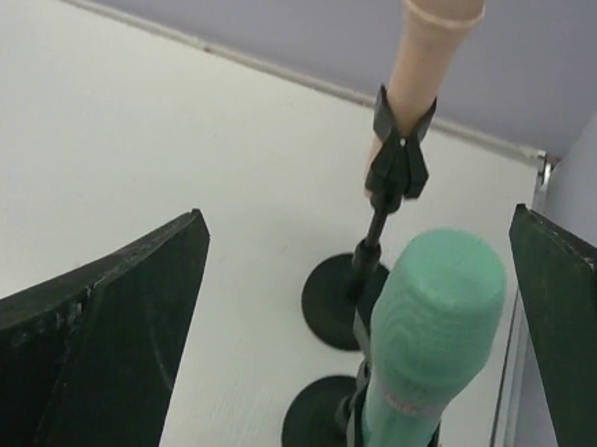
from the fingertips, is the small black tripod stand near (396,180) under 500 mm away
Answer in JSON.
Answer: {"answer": true}
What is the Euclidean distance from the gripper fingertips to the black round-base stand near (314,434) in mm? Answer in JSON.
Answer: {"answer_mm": 441}
